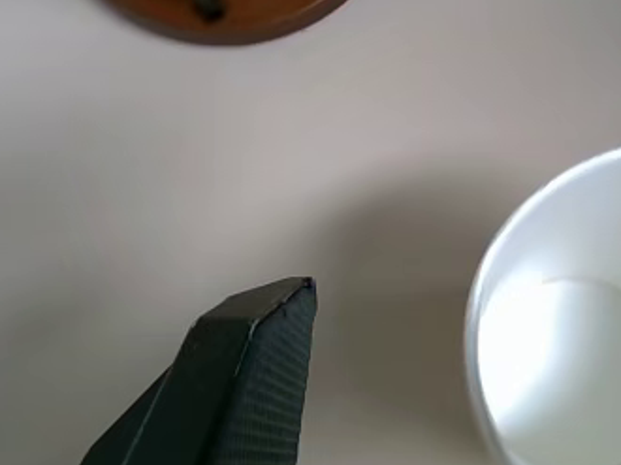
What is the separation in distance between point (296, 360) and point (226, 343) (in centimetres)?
1.9

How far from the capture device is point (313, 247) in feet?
0.696

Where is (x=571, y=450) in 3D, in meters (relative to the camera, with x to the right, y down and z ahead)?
(0.070, 0.059, 0.192)

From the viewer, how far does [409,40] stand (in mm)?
225

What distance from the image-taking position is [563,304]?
201 mm

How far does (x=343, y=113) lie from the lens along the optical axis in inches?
8.72

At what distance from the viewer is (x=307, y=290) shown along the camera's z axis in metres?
0.104

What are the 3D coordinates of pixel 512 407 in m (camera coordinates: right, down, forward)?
(0.055, 0.048, 0.196)

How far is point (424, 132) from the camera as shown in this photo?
21.8 centimetres

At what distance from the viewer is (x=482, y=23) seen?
224mm

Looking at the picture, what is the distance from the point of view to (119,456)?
68mm

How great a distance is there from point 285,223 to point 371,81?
50mm

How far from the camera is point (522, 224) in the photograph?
0.132 meters

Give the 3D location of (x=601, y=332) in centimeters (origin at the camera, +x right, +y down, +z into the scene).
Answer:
(8.2, 2.8, 19.9)
